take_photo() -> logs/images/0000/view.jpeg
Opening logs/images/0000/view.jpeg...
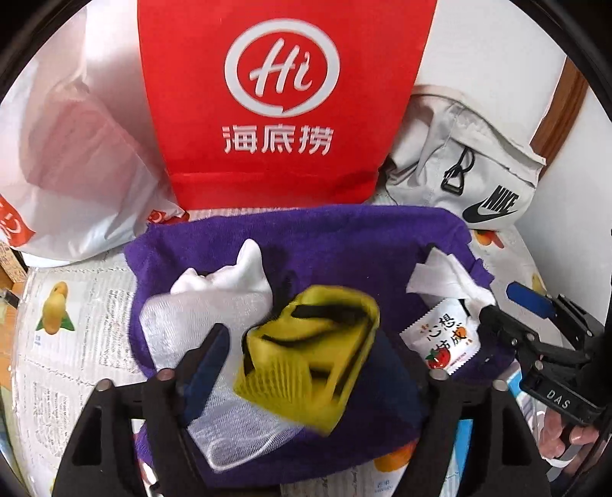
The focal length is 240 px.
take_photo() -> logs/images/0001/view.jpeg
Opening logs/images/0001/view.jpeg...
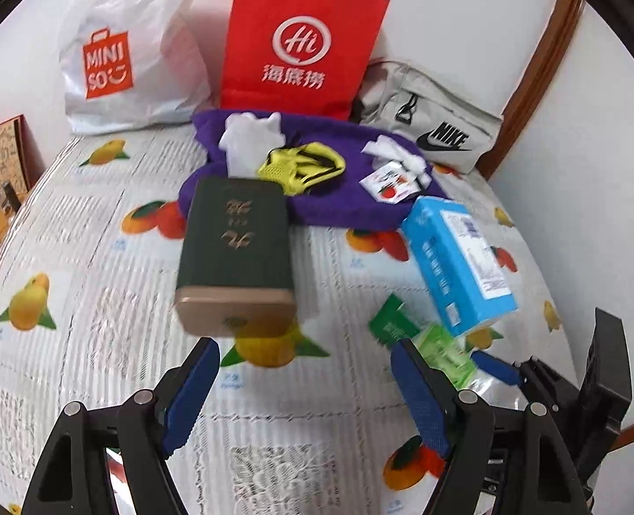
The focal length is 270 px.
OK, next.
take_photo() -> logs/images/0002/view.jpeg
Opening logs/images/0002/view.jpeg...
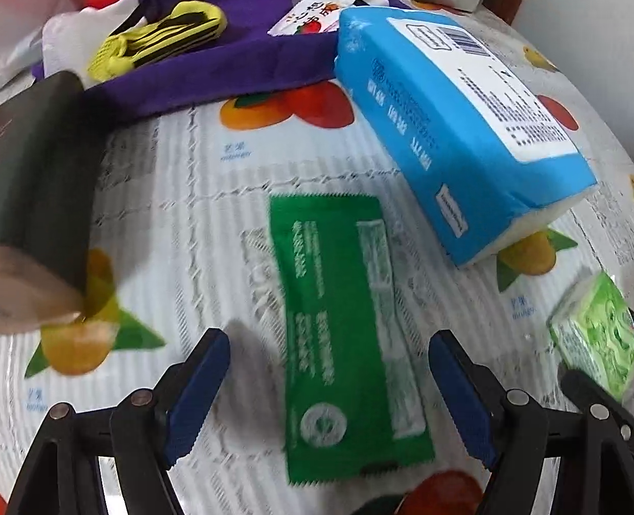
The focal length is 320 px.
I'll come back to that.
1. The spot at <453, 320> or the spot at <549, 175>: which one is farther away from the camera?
The spot at <453, 320>
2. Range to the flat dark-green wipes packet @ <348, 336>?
Approximately 4.9 inches
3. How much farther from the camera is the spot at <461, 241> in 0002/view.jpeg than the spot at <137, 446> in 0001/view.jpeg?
3.3 inches
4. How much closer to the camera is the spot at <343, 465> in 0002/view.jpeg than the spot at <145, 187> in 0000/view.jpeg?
3.7 inches
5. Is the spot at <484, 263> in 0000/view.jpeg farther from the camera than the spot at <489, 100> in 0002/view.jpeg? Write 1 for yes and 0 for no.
1
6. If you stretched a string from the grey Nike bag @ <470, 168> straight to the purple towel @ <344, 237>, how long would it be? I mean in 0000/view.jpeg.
Approximately 7.4 inches
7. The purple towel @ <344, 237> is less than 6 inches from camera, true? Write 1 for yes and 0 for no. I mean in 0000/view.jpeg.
0
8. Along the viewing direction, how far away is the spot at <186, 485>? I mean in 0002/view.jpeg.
Approximately 3.7 inches
